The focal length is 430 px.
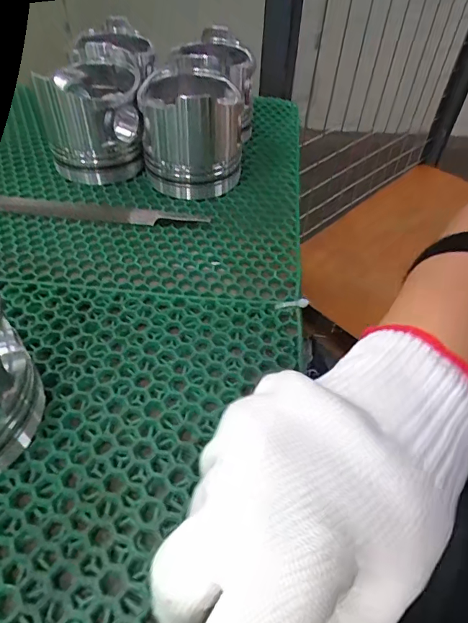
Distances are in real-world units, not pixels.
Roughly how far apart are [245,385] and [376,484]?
5.23 inches

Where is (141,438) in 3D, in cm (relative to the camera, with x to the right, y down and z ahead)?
(-4.9, 6.7, 22.8)

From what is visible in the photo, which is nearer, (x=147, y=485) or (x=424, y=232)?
(x=147, y=485)

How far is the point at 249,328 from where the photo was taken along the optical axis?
0.933ft

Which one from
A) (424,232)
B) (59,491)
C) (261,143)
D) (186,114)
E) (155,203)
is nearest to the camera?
(59,491)

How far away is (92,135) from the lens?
14.75 inches

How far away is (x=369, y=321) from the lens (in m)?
0.91

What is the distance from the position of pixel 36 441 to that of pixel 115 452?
4.2 centimetres

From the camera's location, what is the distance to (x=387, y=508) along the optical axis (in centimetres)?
12.4

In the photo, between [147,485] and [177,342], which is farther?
[177,342]

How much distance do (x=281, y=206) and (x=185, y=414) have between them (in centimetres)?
22.6

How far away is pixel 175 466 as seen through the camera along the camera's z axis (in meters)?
0.22

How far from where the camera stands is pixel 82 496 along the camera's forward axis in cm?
20.9

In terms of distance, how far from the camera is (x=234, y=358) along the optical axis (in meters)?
0.27

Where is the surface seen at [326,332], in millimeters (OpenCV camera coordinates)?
(185, 41, 858)

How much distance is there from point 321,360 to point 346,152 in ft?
2.22

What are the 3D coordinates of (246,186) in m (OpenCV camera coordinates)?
(0.012, -0.120, 0.412)

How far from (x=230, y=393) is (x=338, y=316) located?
717 mm

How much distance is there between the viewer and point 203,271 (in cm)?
32.3

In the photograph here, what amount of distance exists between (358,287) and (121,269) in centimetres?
66.0

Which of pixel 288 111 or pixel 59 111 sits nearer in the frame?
pixel 59 111

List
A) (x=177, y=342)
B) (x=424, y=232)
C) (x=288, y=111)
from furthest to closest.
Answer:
(x=424, y=232) → (x=288, y=111) → (x=177, y=342)

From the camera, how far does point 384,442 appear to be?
13.7 cm
